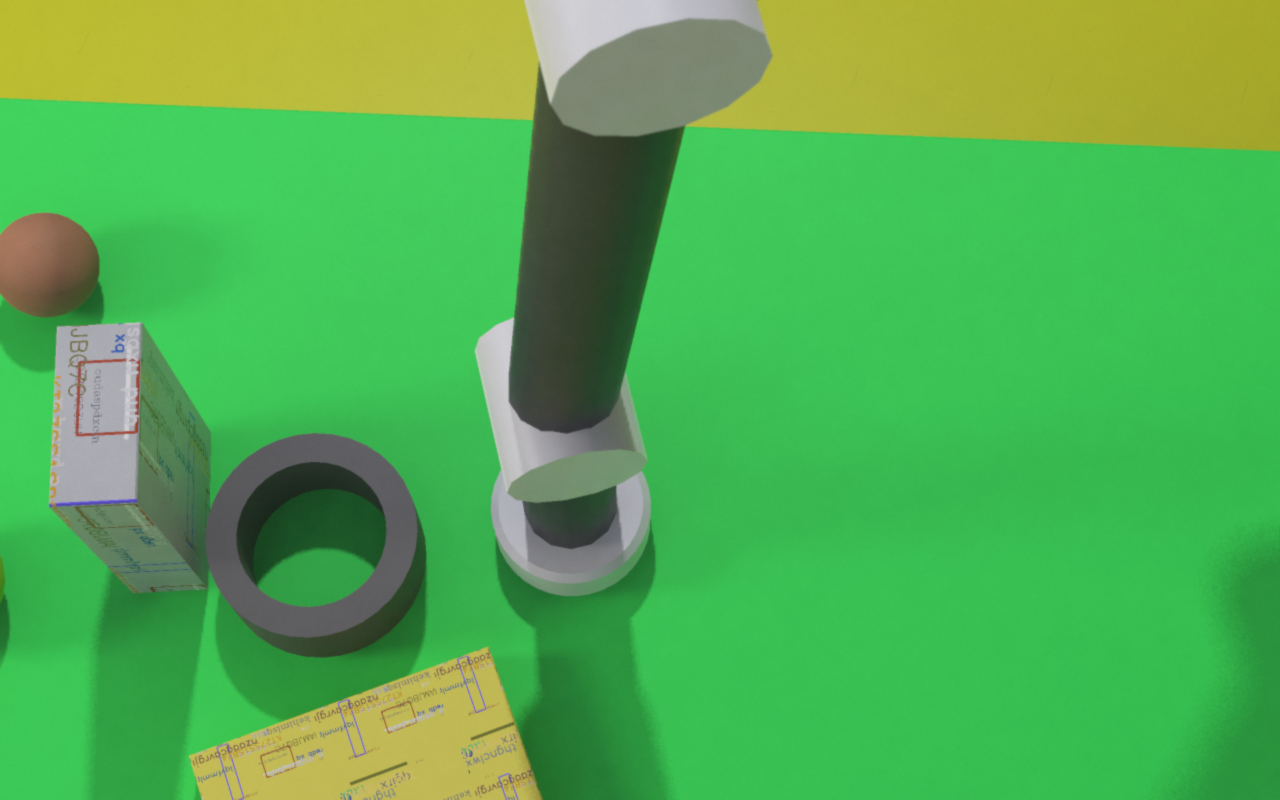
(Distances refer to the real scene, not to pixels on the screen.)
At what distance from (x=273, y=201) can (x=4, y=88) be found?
0.81 m

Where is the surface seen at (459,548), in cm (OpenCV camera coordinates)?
(-9.6, 7.9, 106.8)

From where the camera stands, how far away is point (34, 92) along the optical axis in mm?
1831

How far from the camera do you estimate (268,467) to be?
1.03 m

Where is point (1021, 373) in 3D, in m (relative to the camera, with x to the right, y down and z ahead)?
(0.208, -0.014, 1.101)

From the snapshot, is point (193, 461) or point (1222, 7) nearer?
point (193, 461)

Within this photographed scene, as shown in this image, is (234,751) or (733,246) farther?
(733,246)

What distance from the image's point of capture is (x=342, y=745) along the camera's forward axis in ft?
3.31

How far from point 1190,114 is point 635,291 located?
4.001 feet

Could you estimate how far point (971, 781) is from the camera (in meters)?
1.03

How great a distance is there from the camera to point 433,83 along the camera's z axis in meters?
1.83

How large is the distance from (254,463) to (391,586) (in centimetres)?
9.7

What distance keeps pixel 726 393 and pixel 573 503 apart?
0.556ft

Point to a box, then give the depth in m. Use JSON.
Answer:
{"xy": [130, 458], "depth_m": 0.913}

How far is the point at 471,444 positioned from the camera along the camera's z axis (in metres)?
1.09

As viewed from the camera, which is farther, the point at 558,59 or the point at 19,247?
the point at 19,247

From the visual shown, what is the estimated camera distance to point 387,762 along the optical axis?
1.00 metres

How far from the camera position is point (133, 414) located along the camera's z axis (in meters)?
0.92
